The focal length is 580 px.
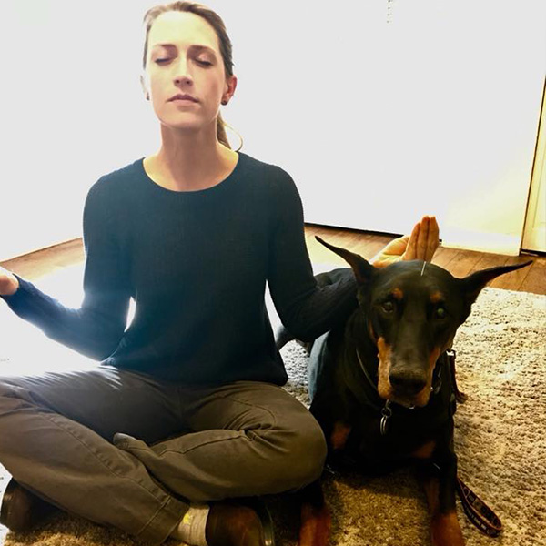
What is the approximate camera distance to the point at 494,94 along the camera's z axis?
327cm

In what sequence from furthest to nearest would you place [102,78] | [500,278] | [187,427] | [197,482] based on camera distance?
[102,78], [500,278], [187,427], [197,482]

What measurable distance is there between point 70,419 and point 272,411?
17.3 inches

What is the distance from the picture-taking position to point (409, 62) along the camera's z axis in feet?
11.2

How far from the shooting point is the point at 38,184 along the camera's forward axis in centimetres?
327

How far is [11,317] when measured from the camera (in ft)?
7.77

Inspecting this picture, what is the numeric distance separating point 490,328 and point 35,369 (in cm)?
171

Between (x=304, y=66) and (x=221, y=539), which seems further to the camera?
(x=304, y=66)

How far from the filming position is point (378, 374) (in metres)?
1.25

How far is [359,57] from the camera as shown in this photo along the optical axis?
3.55m

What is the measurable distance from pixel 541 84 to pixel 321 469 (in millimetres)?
2773

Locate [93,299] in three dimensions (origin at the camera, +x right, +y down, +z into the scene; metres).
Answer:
(-0.44, 0.07, 1.40)

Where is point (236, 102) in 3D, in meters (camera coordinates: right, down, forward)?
(-0.26, -1.19, 4.01)

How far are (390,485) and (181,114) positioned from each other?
1010mm

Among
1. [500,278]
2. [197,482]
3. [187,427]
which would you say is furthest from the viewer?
[500,278]

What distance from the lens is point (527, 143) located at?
3.27 meters

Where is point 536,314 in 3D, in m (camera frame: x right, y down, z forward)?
(1.12, 0.18, 2.46)

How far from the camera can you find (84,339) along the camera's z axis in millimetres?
1382

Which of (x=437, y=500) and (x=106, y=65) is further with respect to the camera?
(x=106, y=65)

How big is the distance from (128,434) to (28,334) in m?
1.07

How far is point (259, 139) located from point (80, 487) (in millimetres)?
3216

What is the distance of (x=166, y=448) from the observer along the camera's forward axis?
1199 mm
